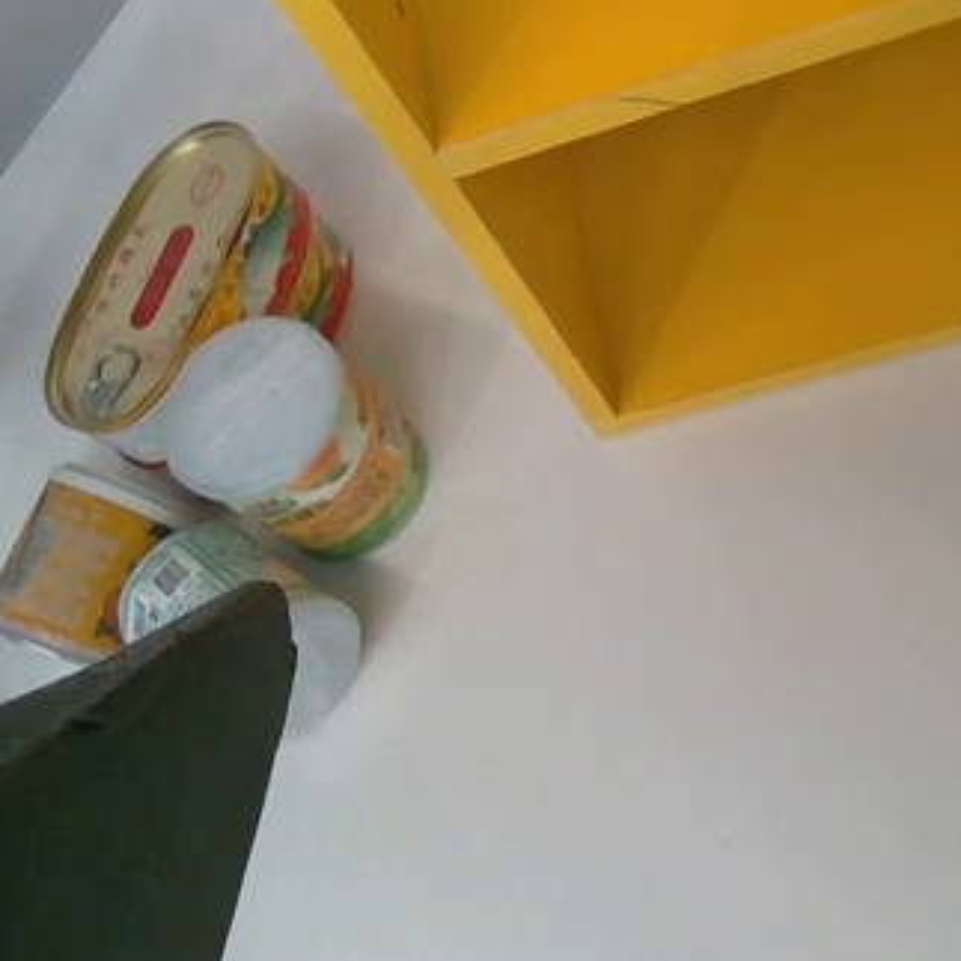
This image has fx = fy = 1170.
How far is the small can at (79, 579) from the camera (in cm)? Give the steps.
Physical size ≈ 7.0 cm
Edges: (46, 646), (126, 486)
Apparent size = sqrt((126 - 46)^2 + (646 - 486)^2) = 179 px
Depth = focal length * physical size / apparent size = 1170 * 7.0 / 179 = 45.8 cm
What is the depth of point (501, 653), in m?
0.468
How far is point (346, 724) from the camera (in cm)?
47.5
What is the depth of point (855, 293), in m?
0.478
